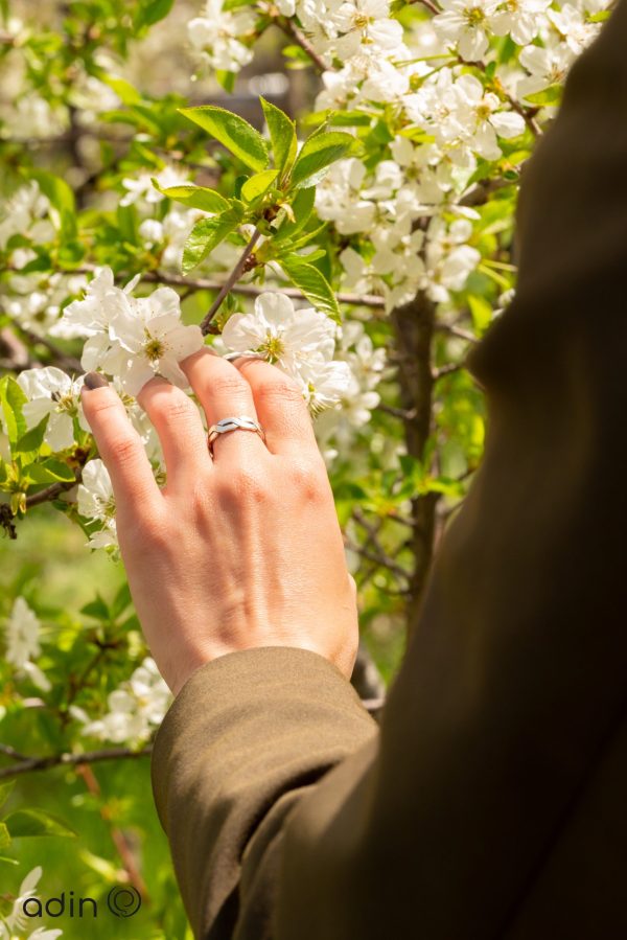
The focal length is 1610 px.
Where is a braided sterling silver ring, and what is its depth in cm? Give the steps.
Location: (233, 427)
Edges: (207, 435), (259, 423)
Apparent size = √((259 − 207)² + (435 − 423)²) = 53 px
True size ≈ 1.9 cm
Distance = focal length × true size ÷ apparent size = 1610 × 1.9 ÷ 53 = 57.7 cm
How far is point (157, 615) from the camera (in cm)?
54.4
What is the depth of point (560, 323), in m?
0.394
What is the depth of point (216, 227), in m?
0.634
